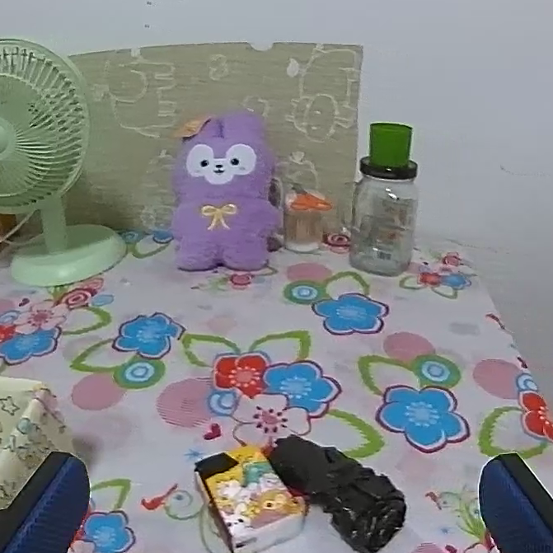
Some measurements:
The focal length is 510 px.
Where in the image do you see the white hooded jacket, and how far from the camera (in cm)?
I don't see any white hooded jacket in this image.
